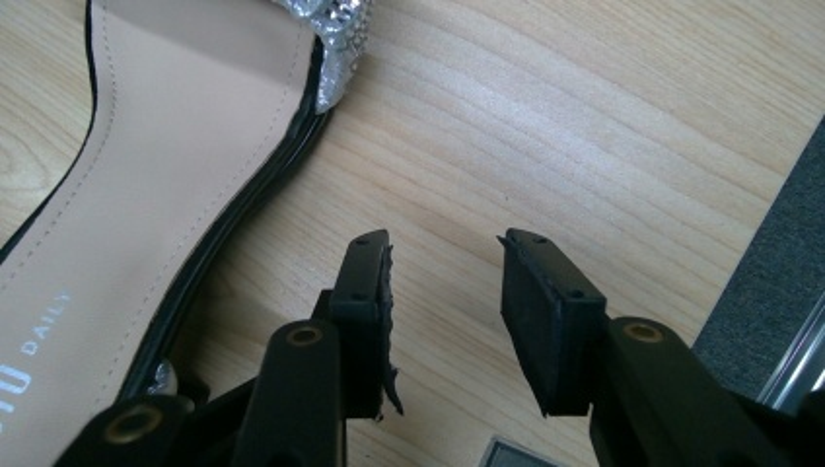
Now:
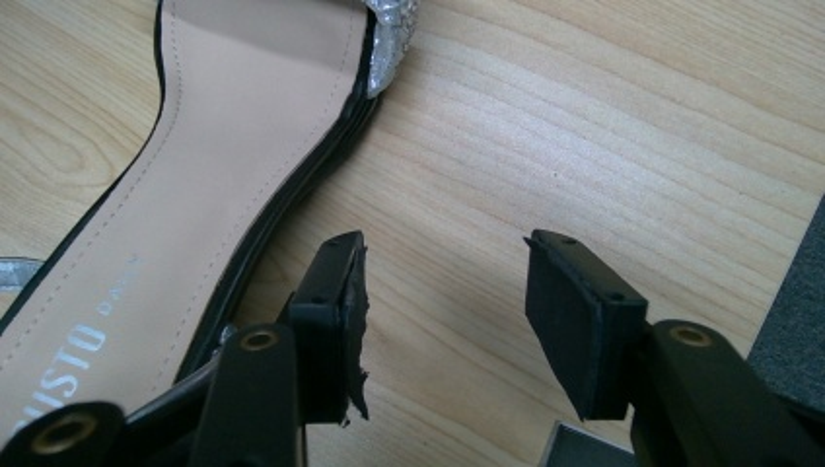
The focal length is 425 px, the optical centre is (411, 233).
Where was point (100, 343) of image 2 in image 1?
[25, 385]
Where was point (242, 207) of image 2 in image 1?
[178, 236]
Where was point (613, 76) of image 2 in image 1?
[571, 98]
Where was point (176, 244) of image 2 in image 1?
[108, 276]
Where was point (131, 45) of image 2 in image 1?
[61, 35]
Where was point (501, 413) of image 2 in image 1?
[441, 429]
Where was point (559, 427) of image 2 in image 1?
[495, 443]
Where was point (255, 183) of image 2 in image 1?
[194, 210]
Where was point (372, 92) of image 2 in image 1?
[321, 108]
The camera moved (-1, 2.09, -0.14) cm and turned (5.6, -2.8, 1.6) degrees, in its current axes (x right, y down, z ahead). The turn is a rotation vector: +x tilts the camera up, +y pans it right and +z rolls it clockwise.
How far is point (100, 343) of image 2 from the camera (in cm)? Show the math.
In image 1: (25, 385)
Lens distortion: small
Corrected for the turn = (25, 385) rotated by (-5.6, 2.8, -1.6) degrees = (51, 437)
Shift in y = 437 - 343 = 94 px
Pixels from centre = 437 - 233 = 204 px
Depth = (focal length * move down - pixels from centre * move ahead) / shift = (425 * 2.09 - 204 * (-0.14)) / 94 = (888.25 - (-28.56)) / 94 = 916.81 / 94 = 9.8 cm
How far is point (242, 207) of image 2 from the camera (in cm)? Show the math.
In image 1: (178, 236)
Lens distortion: small
Corrected for the turn = (178, 236) rotated by (-5.6, 2.8, -1.6) degrees = (204, 283)
Shift in y = 283 - 207 = 76 px
Pixels from centre = 283 - 233 = 50 px
Depth = (focal length * move down - pixels from centre * move ahead) / shift = (425 * 2.09 - 50 * (-0.14)) / 76 = (888.25 - (-7)) / 76 = 895.25 / 76 = 11.8 cm
